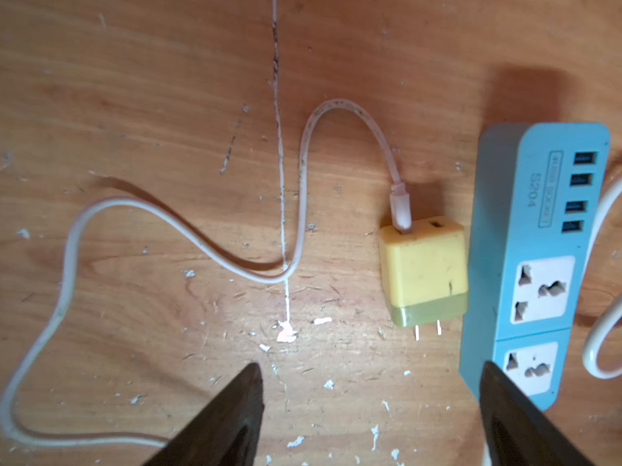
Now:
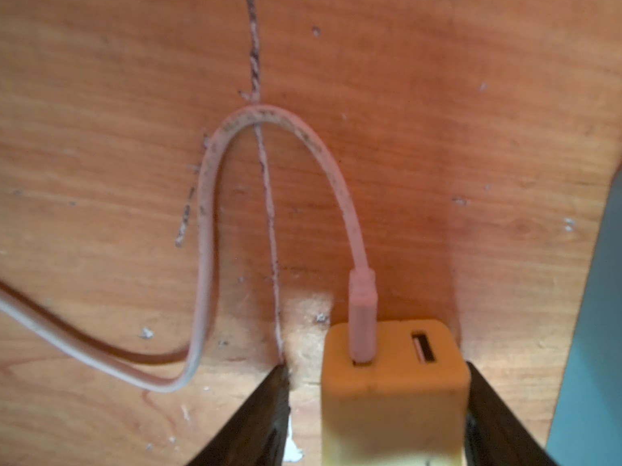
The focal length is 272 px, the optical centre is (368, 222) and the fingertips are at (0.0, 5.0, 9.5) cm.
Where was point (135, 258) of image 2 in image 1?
[192, 182]
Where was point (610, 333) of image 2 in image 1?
[483, 229]
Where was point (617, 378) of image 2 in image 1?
[487, 254]
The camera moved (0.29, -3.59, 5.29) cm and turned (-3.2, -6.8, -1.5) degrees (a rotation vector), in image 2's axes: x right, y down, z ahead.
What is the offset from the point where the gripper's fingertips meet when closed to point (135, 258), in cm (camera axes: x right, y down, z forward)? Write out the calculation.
Match in image 1: (192, 182)
Lens distortion: small
Corrected for the turn = (192, 182) rotated by (3.2, 6.8, 1.5) degrees = (234, 166)
Parallax in x = 234 - 135 = 99 px
Pixels from centre = 234 - 368 = -134 px
Depth = (focal length × move right - pixels from centre × move ahead) / parallax = (272 × 0.29 - (-134) × 5.29) / 99 = (78.88 - (-708.86)) / 99 = 787.74 / 99 = 8.0 cm
Right of the camera = (x - centre x) × depth / focal length = (135 - 368) × 8.0 / 272 = -6.9 cm
Down from the camera = (y - centre y) × depth / focal length = (258 - 222) × 8.0 / 272 = 1.1 cm
Offset = (right, down, depth) - fingertips = (-6.9, 1.1, 8.0) - (0.0, 5.0, 9.5) = (-6.9, -3.9, -1.5) cm
Is that point where the fingertips would close? no
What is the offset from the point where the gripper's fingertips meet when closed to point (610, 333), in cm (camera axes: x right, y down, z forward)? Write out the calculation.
Match in image 1: (483, 229)
Lens distortion: small
Corrected for the turn = (483, 229) rotated by (3.2, 6.8, 1.5) degrees = (523, 217)
Parallax in y = 217 - 333 = -116 px
Pixels from centre = 217 - 222 = -5 px
Depth = (focal length × move down - pixels from centre × move ahead) / parallax = (272 × (-3.59) - (-5) × 5.29) / (-116) = (-976.48 - (-26.45)) / (-116) = -950.03 / (-116) = 8.2 cm
Right of the camera = (x - centre x) × depth / focal length = (610 - 368) × 8.2 / 272 = 7.3 cm
Down from the camera = (y - centre y) × depth / focal length = (333 - 222) × 8.2 / 272 = 3.3 cm
Offset = (right, down, depth) - fingertips = (7.3, 3.3, 8.2) - (0.0, 5.0, 9.5) = (7.3, -1.7, -1.3) cm
Is that point where the fingertips would close? no
